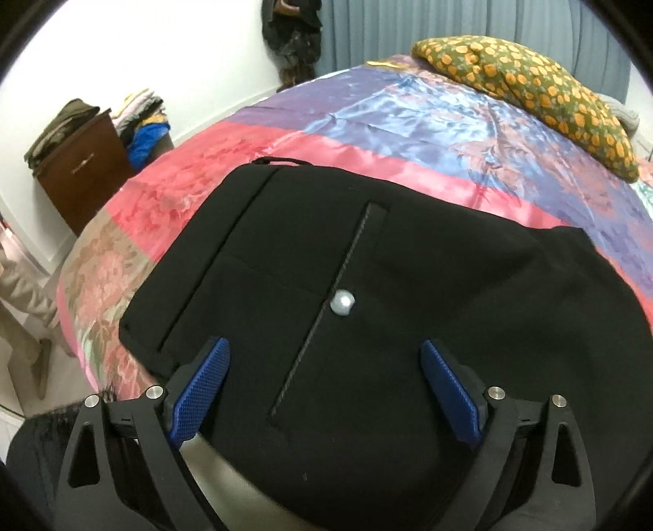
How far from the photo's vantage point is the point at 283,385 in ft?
0.308

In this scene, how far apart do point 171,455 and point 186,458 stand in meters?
0.078

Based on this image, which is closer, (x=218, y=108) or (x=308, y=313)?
(x=308, y=313)

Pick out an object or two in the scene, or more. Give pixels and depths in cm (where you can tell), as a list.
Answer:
- brown cabinet (82, 168)
- bedspread (408, 123): 31.7 cm
- silver button (342, 304): 10.8 cm
- orange-spotted pillow (531, 86)

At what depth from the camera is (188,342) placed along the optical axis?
10.0cm

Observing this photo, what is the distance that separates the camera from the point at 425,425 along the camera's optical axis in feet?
0.266

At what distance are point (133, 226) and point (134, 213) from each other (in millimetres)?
26

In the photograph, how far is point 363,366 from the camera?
0.098m

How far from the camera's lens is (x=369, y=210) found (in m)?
0.128

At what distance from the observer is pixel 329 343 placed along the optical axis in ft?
0.335

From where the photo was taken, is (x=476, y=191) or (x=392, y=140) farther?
(x=392, y=140)

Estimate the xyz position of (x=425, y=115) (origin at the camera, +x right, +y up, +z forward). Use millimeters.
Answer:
(174, 263, 345)

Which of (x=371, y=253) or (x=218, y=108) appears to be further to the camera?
(x=218, y=108)

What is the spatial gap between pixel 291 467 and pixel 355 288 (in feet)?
0.272

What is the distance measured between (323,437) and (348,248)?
0.278 ft

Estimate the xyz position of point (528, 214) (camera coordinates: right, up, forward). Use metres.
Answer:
(0.215, 0.058, 0.194)

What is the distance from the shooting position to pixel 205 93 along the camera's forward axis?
1365 mm

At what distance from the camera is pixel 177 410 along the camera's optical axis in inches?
2.30
